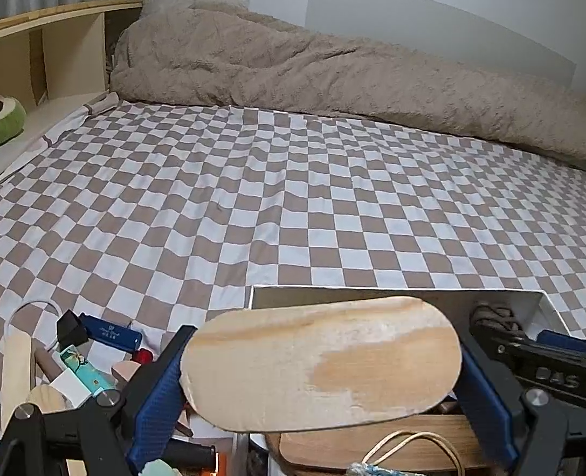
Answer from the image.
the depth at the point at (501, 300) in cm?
It's roughly 24.1 cm from the lens.
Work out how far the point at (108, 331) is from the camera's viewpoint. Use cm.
It's about 29.4 cm away.
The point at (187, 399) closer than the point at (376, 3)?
yes
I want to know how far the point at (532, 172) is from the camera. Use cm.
Depth: 73.2 cm.
